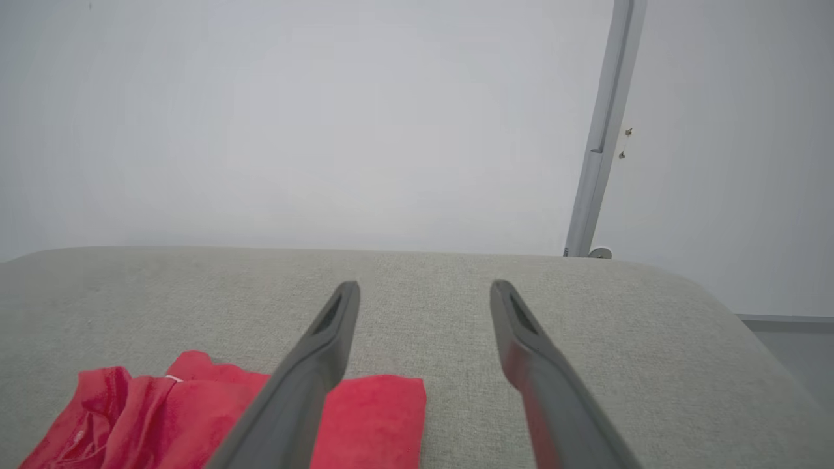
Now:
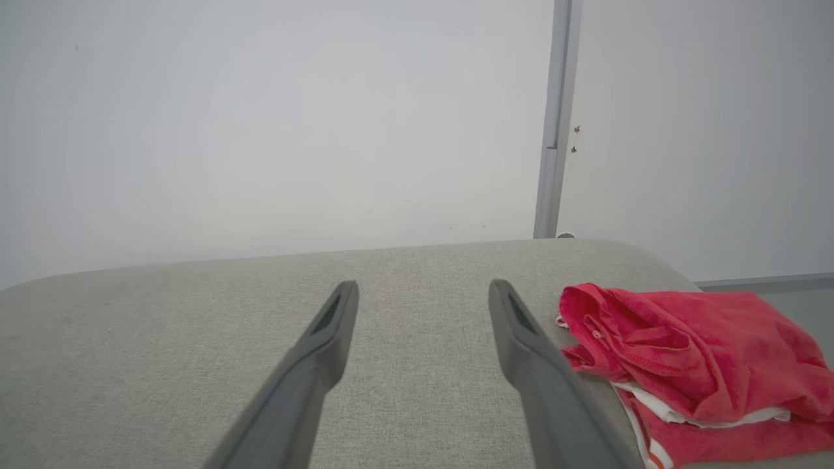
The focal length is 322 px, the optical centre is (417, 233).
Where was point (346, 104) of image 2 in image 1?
[365, 87]
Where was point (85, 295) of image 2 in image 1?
[80, 276]
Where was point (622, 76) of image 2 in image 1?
[689, 72]
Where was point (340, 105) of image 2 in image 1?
[359, 88]
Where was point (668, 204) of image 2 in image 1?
[724, 225]
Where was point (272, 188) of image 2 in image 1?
[282, 174]
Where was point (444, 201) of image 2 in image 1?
[467, 202]
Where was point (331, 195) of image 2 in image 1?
[344, 187]
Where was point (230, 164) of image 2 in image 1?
[239, 146]
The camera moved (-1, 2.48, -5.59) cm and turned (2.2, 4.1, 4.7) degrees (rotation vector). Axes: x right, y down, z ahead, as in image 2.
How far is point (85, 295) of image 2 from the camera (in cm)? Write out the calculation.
In image 1: (80, 276)
Lens distortion: too large to triangulate
Depth: about 44.6 cm
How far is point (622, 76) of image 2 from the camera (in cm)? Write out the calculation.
In image 1: (689, 72)
Lens distortion: too large to triangulate
Depth: about 53.9 cm
